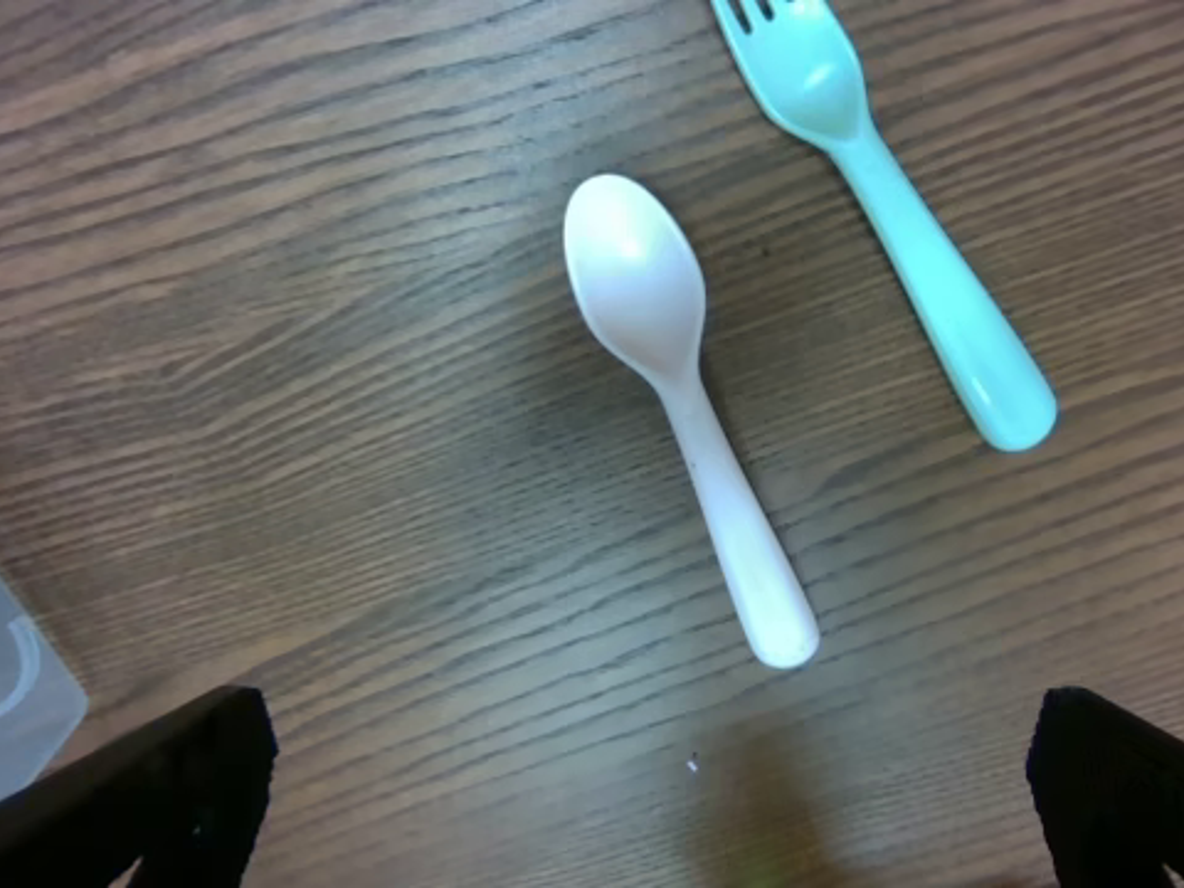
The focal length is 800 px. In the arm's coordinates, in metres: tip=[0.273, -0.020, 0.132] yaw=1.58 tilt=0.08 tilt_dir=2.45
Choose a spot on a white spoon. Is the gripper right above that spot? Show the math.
White spoon: pixel (637, 284)
Where the gripper would land: (615, 385)
Gap right in the image ≈ 0.005 m
Gap up in the image ≈ 0.031 m
Image right, in the arm's axes = (cos(yaw), sin(yaw)) = (cos(1.58), sin(1.58)) = (-0.009, 1.000)
Image up, in the arm's axes = (-sin(yaw), cos(yaw)) = (-1.000, -0.009)
Move = gap right · image right + gap up · image up = 0.005 · (-0.009, 1.000) + 0.031 · (-1.000, -0.009) = (-0.031, 0.005) m
Goal = tip + move = (0.273, -0.020) + (-0.031, 0.005) = (0.242, -0.015) m
Length of the move = √((-0.031)² + 0.005²) = 0.031 m
Lined up (within 0.02 m)? 0.031 ≥ 0.02, so no
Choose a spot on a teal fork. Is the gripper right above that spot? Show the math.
Teal fork: pixel (790, 48)
Where the gripper would land: (615, 385)
Gap right in the image ≈ 0.042 m
Gap up in the image ≈ 0.087 m
Image right, in the arm's axes = (cos(yaw), sin(yaw)) = (cos(1.58), sin(1.58)) = (-0.009, 1.000)
Image up, in the arm's axes = (-sin(yaw), cos(yaw)) = (-1.000, -0.009)
Move = gap right · image right + gap up · image up = 0.042 · (-0.009, 1.000) + 0.087 · (-1.000, -0.009) = (-0.087, 0.041) m
Goal = tip + move = (0.273, -0.020) + (-0.087, 0.041) = (0.186, 0.021) m
Length of the move = √((-0.087)² + 0.041²) = 0.096 m
Lined up (within 0.02 m)? 0.096 ≥ 0.02, so no
